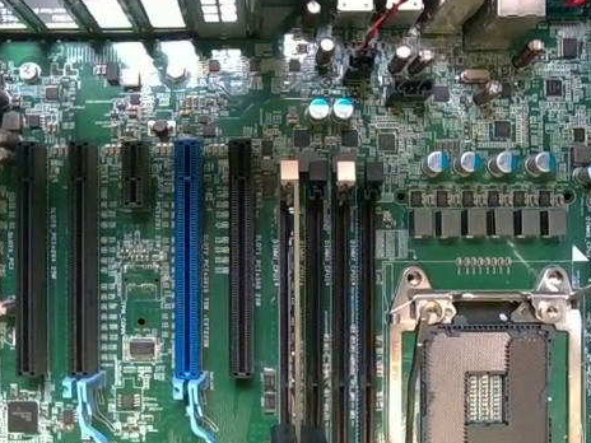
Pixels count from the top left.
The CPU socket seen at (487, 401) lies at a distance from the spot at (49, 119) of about 0.206 m.
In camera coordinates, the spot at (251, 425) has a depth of 0.192 m.
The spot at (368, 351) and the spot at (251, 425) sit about 0.054 m from each other.
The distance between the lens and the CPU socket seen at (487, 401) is 0.198 m.
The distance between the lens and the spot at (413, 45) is 0.208 m.
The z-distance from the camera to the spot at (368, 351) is 0.195 m.
